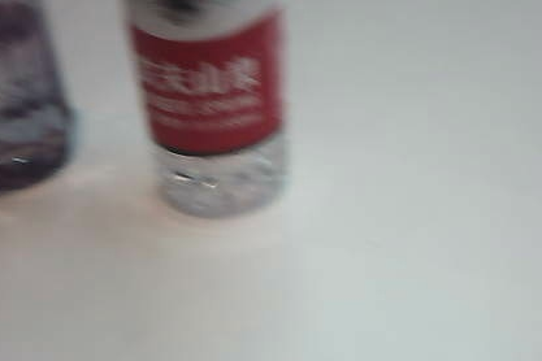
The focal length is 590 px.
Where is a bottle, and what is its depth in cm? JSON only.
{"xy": [203, 14], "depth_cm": 20.7}
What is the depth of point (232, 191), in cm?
26.5
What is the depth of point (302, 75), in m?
0.377
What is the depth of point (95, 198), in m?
0.286
